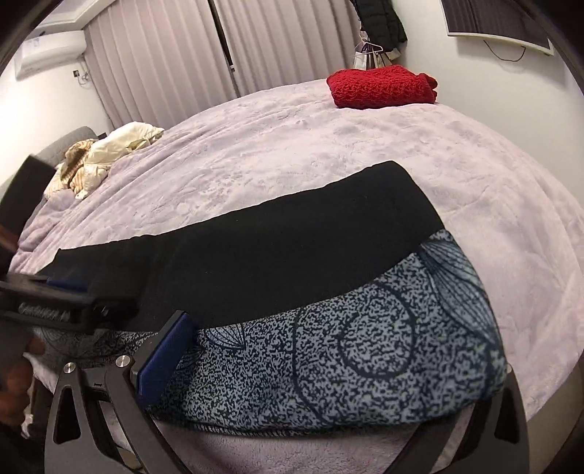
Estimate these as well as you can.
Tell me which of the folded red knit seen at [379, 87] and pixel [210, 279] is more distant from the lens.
the folded red knit seen at [379, 87]
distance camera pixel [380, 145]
~20.7 centimeters
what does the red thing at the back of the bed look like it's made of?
knitted yarn
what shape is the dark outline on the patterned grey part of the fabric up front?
it's a rounded loop, roughly a circle.
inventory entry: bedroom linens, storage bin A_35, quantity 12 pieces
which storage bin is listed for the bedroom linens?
bin A_35
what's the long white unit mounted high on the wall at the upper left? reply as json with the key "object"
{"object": "air conditioner"}
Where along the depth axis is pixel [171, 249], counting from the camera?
~16.7 centimeters
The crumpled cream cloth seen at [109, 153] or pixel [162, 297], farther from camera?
the crumpled cream cloth seen at [109, 153]
